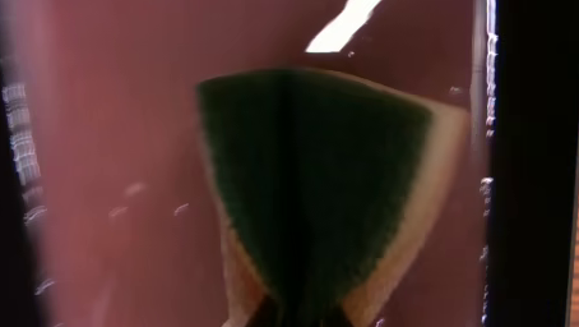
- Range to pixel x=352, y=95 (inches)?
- 5.6in
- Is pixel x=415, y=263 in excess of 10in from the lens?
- No
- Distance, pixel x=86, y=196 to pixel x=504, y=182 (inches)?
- 6.0in
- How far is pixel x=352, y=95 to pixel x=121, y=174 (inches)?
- 3.5in
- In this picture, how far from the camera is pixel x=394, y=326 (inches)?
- 6.4in
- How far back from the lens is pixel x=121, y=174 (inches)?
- 6.1in
